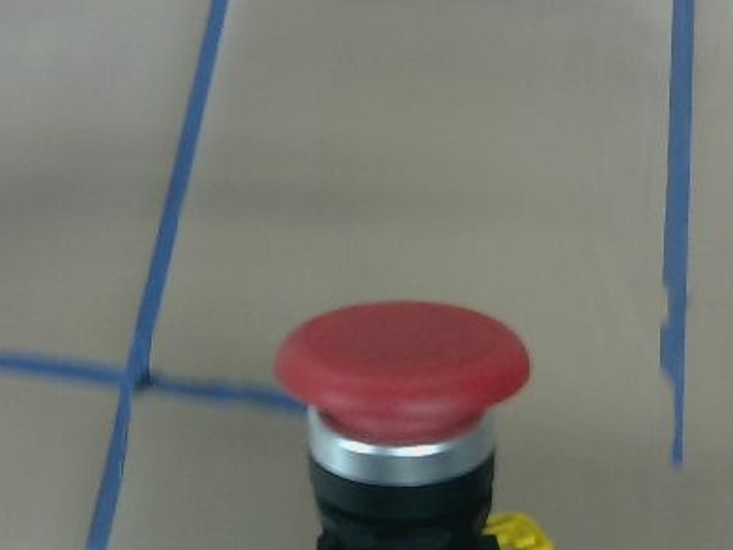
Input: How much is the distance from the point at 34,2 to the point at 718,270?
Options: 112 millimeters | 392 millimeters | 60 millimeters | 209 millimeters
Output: 392 millimeters
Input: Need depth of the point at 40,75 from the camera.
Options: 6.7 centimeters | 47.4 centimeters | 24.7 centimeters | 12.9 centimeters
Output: 47.4 centimeters
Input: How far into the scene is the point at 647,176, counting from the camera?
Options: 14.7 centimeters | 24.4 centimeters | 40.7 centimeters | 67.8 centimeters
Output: 40.7 centimeters
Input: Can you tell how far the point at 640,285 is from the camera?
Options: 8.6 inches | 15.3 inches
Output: 15.3 inches
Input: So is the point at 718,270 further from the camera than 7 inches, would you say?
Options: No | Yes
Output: Yes
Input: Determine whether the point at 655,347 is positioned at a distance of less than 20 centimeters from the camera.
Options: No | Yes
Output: No
